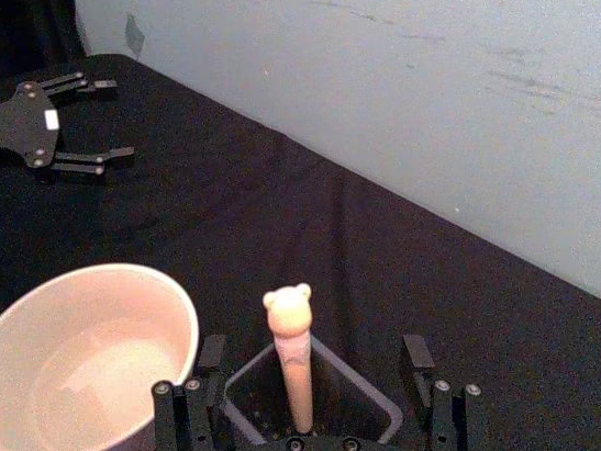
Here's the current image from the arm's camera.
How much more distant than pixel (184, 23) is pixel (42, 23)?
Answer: 18.4 cm
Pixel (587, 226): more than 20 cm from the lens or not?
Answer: Yep
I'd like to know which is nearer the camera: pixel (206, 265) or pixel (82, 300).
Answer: Pixel (82, 300)
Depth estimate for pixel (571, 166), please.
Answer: 35.5 cm
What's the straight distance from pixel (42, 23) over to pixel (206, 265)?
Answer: 71.0 cm
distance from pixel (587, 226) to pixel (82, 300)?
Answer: 40.8 cm
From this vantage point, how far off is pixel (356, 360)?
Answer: 33.9 cm
